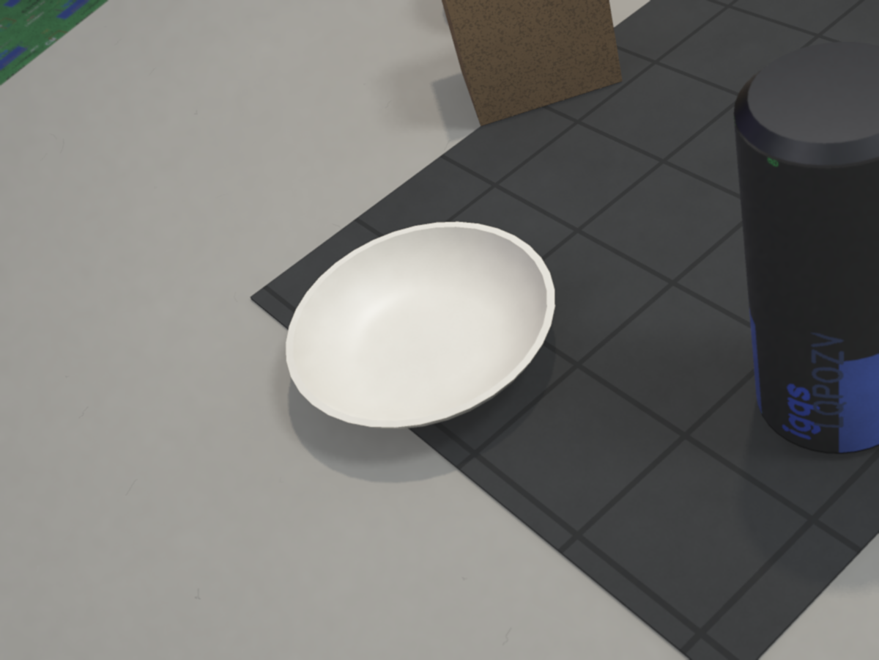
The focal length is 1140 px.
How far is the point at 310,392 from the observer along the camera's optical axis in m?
0.439

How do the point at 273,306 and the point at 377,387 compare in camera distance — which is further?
the point at 273,306

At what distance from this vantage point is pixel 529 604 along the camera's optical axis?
38.0 centimetres

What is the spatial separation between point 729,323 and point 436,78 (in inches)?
9.55

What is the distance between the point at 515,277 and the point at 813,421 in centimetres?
14.1

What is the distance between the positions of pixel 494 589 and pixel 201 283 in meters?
0.230

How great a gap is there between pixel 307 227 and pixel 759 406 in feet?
0.796

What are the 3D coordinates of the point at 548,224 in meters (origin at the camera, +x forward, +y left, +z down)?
(0.504, -0.048, -0.047)

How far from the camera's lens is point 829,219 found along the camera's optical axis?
309 mm

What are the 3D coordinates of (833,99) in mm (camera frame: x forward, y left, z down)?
(307, -106, -62)

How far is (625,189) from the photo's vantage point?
0.507m

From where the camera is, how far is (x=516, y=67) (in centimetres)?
54.5

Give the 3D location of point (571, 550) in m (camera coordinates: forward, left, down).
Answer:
(0.388, -0.045, 0.075)

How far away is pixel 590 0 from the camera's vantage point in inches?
20.75

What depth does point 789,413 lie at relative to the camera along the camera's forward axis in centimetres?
38.0

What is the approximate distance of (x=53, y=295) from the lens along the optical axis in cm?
56.2

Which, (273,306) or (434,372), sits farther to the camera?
(273,306)

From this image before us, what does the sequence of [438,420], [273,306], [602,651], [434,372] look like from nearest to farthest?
[602,651]
[438,420]
[434,372]
[273,306]

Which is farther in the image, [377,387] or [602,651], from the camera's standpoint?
[377,387]

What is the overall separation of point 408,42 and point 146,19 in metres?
0.204

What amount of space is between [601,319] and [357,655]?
164 mm

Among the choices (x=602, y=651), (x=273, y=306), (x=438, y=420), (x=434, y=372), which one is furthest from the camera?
(x=273, y=306)

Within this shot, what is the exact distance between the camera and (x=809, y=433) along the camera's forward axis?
380mm
